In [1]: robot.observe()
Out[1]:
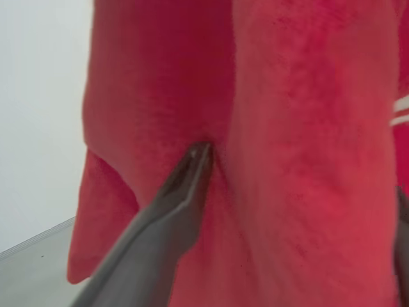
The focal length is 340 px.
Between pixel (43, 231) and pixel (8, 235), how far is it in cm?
7.0 centimetres
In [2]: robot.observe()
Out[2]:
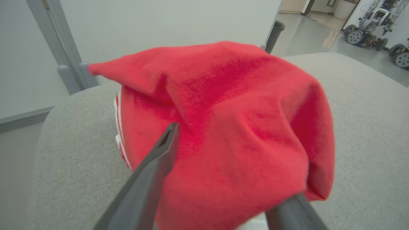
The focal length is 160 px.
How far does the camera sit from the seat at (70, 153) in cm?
20.5 centimetres
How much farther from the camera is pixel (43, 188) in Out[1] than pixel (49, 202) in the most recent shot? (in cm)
59.2 centimetres
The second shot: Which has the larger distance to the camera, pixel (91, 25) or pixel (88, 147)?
Pixel (91, 25)
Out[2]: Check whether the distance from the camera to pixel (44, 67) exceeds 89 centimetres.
No
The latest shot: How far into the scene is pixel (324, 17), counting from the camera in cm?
335.2 centimetres
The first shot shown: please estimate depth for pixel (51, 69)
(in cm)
64.9 centimetres
